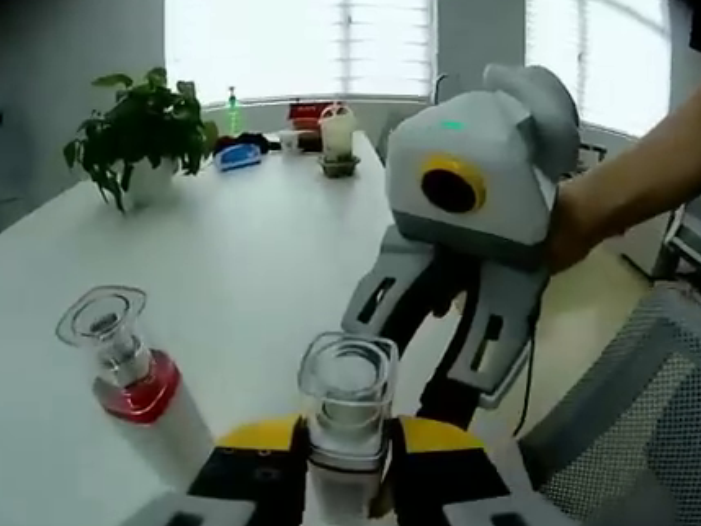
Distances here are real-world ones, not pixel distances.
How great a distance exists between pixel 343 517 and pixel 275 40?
2366mm

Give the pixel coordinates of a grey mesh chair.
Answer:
(667, 443)

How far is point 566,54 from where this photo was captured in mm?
1890

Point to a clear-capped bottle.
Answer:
(347, 396)

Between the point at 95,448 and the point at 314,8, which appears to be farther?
the point at 314,8

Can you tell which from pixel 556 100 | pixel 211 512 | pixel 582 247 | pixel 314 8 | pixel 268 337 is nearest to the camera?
pixel 211 512

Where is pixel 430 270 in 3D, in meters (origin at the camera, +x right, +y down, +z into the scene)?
(0.040, 0.004, 0.168)

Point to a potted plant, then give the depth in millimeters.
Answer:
(138,133), 601 millimeters

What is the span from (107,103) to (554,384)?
3.182 metres

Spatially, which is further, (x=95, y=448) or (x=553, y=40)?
(x=553, y=40)

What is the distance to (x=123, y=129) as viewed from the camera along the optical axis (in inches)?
23.15

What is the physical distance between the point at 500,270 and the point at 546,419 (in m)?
0.158

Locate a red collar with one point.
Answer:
[149,392]

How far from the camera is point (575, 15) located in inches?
67.56

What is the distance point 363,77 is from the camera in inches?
79.34

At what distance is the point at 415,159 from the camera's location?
0.131 metres

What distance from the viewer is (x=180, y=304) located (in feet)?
1.281

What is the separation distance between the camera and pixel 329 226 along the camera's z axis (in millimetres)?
601

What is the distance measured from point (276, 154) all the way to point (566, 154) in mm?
1157

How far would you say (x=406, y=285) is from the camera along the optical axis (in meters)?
0.165

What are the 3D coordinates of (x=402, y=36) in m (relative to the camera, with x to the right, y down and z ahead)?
(0.344, -1.474, 1.885)
